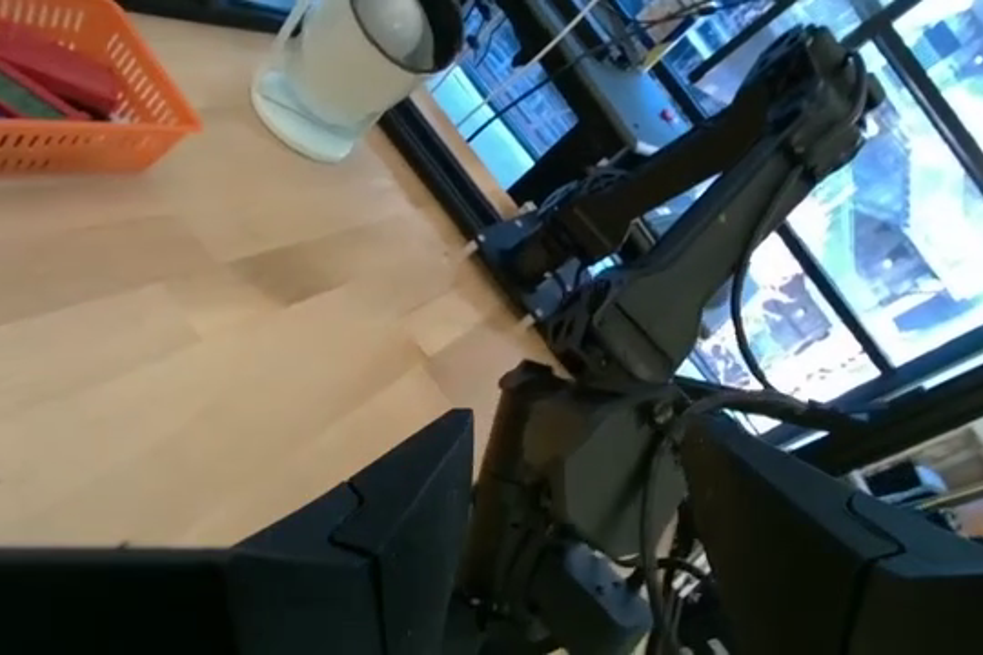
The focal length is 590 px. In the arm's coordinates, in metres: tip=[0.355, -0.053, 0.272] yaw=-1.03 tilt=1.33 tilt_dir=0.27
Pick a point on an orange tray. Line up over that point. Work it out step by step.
Orange tray: at (44, 100)
Where the gripper would land: below the image
Offset right in the image ~ -0.177 m
Offset up in the image ~ 0.286 m
Image right, in the arm's axes = (cos(yaw), sin(yaw)) = (cos(-1.03), sin(-1.03)) = (0.515, -0.857)
Image up, in the arm's axes = (-sin(yaw), cos(yaw)) = (0.857, 0.515)
Move = offset right * image right + offset up * image up = -0.177 * (0.515, -0.857) + 0.286 * (0.857, 0.515) = (0.154, 0.299) m
Target = tip + move = (0.355, -0.053) + (0.154, 0.299) = (0.509, 0.246) m
Length of the move = sqrt(0.154**2 + 0.299**2) = 0.336 m
Already lined up (within 0.02 m)? 0.336 >= 0.02, so no
